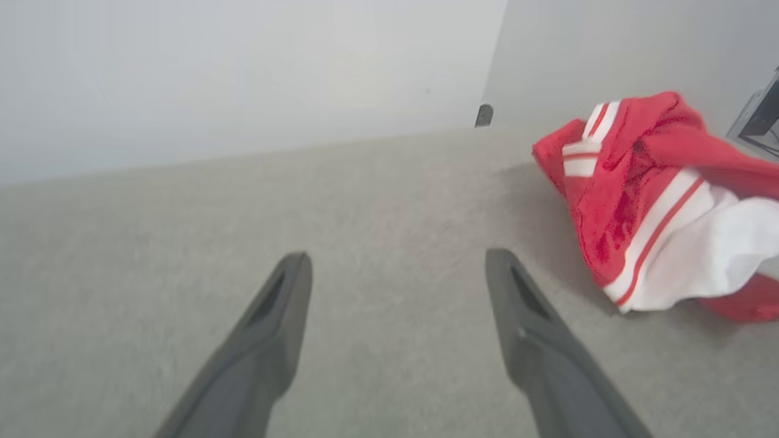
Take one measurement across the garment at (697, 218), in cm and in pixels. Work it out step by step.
Real size: about 10.1 cm
Endpoints: (640, 310), (739, 152)
Size in the image = sqrt((739 - 640)^2 + (310 - 152)^2) = 186 px
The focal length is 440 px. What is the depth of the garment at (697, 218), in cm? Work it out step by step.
Distance = focal length * real size / size in the image = 440 * 10.1 / 186 = 23.9 cm
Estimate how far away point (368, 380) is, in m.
0.191
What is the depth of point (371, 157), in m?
0.333
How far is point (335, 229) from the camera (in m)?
0.263
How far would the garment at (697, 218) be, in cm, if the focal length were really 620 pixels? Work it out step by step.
Distance = focal length * real size / size in the image = 620 * 10.1 / 186 = 33.7 cm
